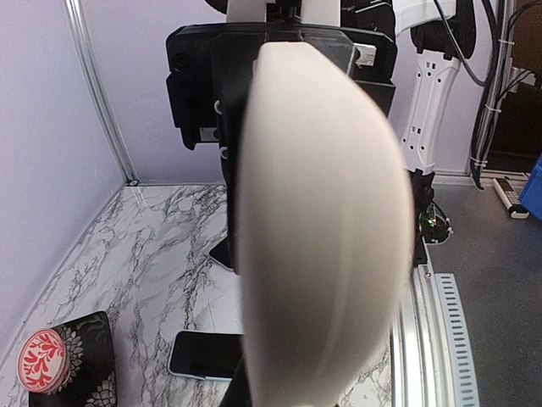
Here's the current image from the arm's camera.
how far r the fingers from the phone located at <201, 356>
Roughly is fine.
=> 0.33 m.
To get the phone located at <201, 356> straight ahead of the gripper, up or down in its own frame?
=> Down.
